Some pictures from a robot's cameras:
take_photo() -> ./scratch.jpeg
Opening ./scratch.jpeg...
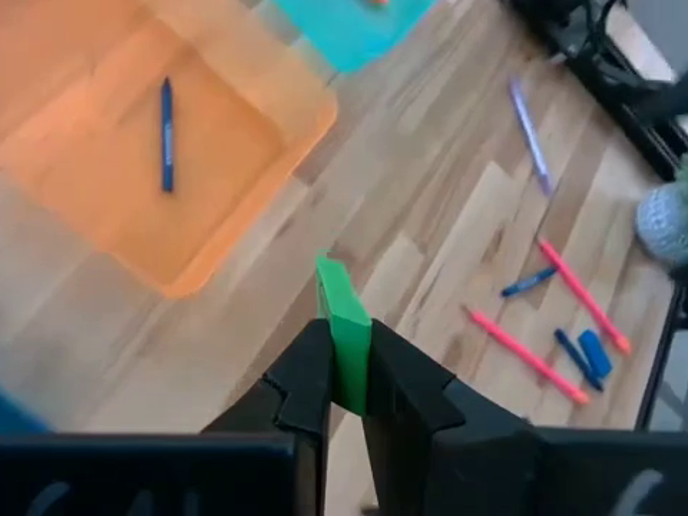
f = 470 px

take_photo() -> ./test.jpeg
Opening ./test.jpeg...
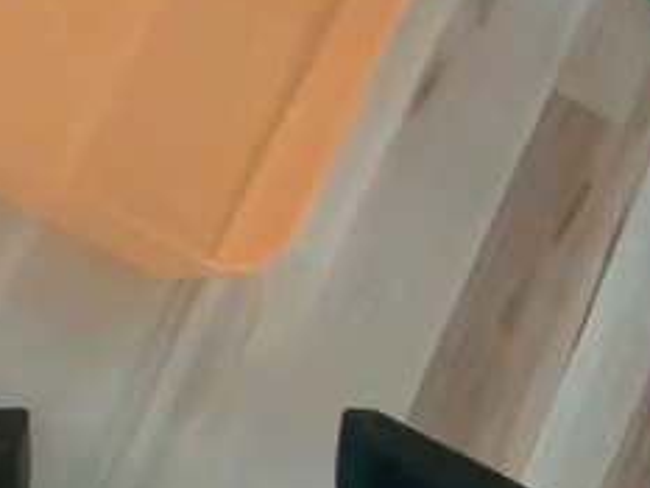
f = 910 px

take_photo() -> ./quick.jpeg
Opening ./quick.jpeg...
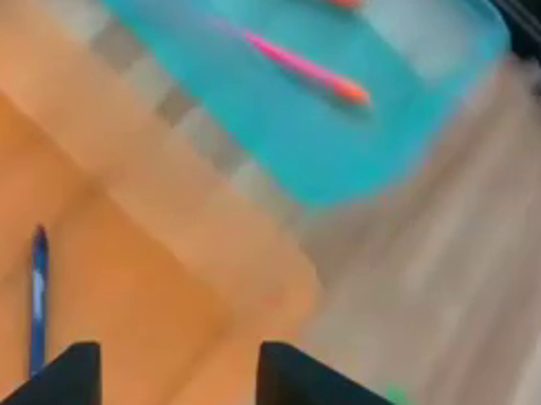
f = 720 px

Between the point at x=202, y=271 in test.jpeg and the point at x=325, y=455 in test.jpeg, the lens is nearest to the point at x=202, y=271 in test.jpeg.
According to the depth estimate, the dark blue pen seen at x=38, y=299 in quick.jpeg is fourteen inches from the camera.
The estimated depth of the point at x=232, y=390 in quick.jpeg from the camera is fifteen inches.
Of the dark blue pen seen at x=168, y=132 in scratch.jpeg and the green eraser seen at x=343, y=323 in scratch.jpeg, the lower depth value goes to the green eraser.
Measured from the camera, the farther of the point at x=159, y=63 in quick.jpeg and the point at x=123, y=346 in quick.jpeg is the point at x=159, y=63 in quick.jpeg.
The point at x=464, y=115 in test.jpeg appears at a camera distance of thirteen inches.
